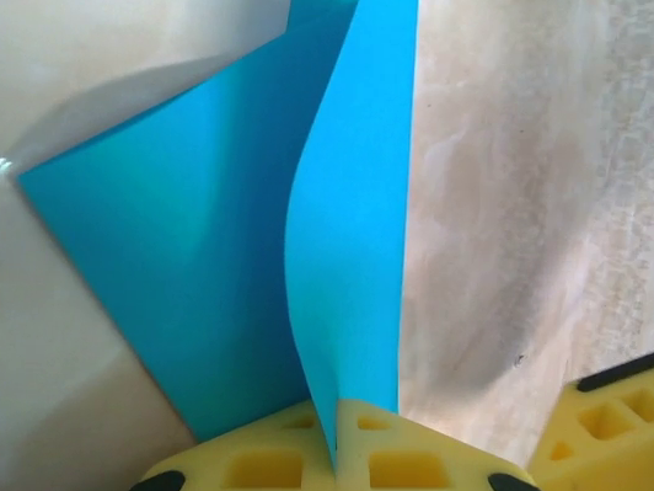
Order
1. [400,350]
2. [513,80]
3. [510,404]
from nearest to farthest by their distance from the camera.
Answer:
[400,350]
[513,80]
[510,404]

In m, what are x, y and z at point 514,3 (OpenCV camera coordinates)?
(0.054, -0.070, 0.138)

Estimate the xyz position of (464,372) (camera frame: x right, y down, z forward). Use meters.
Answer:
(0.042, 0.039, 0.148)

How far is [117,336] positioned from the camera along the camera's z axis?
0.064m

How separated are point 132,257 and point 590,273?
0.249 meters

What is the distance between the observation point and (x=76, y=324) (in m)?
0.060

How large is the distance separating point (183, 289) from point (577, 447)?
8.8 centimetres

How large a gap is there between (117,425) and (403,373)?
74 millimetres

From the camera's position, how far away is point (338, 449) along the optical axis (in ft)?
0.228

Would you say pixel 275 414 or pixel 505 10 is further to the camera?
pixel 505 10

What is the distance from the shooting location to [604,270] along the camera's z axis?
272 millimetres

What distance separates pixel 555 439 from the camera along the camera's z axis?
10.5cm

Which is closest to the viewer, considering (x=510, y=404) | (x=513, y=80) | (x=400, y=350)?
(x=400, y=350)

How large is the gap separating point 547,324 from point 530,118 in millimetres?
94

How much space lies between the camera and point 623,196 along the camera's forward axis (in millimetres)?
282

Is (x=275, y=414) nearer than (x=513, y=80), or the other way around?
(x=275, y=414)

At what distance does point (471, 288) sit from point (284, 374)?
0.077 meters

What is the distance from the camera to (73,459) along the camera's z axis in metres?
0.062

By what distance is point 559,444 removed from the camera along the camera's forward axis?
104 mm

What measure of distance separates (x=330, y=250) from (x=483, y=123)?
7.2 cm

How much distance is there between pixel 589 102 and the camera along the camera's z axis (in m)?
0.205

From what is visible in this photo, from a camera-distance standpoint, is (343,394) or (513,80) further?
(513,80)

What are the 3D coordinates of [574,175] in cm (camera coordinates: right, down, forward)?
(10.6, -3.0, 20.5)
